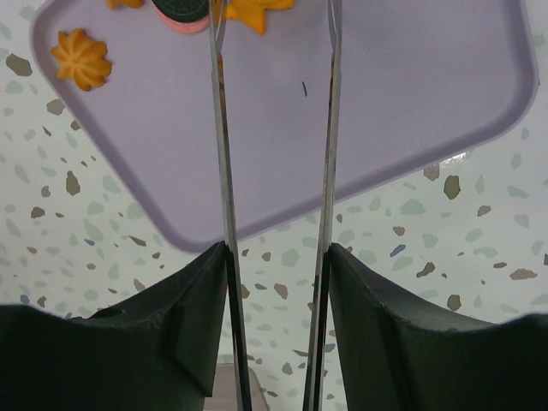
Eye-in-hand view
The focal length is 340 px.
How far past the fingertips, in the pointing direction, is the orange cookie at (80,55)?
Approximately 15.9cm

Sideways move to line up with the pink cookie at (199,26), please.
Left: 5.4cm

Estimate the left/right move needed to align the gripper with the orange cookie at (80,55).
Left: 14.4cm

